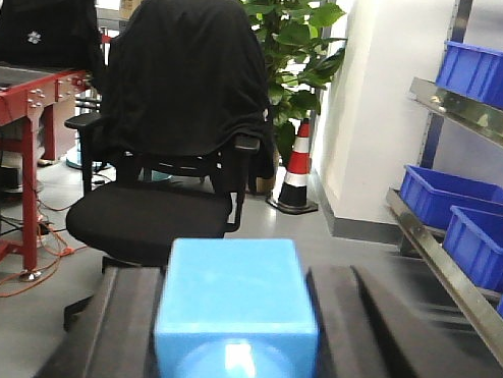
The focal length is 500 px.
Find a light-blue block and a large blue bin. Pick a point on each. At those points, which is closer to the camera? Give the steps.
Light-blue block: at (237, 330), depth ≈ 8.8 cm
Large blue bin: at (482, 241), depth ≈ 170.4 cm
Comparison: 8.8 < 170.4
Closer: light-blue block
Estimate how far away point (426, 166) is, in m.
2.518
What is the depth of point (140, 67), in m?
1.961
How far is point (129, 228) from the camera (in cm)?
151.6
